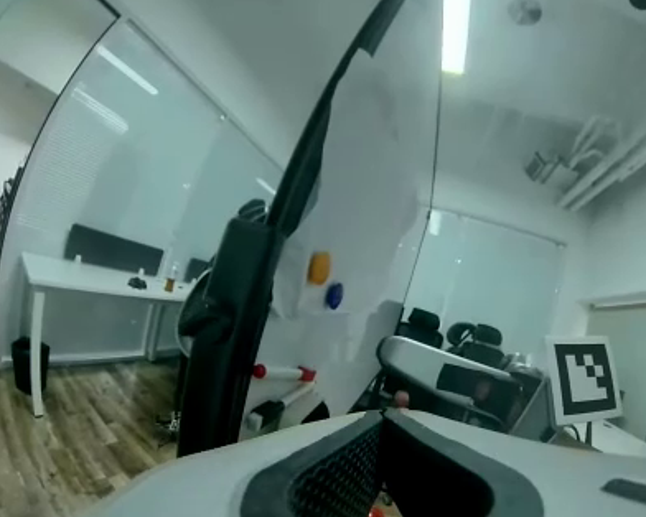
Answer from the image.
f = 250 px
Operator: If I'm looking through this camera, how far away is point (343, 130)? Round it.
Robot: Around 0.2 m
Operator: If I'm looking through this camera, how far away is point (154, 277)? Round it.
Robot: Around 2.0 m
Operator: If I'm looking through this camera, how far away is point (284, 69)? Round it.
Robot: Around 2.5 m
Operator: If I'm looking through this camera, how far away is point (501, 97)? Round it.
Robot: Around 2.0 m
Operator: If I'm looking through this camera, how far away is point (224, 101)? Round it.
Robot: Around 2.2 m
Operator: If I'm looking through this camera, how far away is point (425, 84)? Round it.
Robot: Around 0.4 m
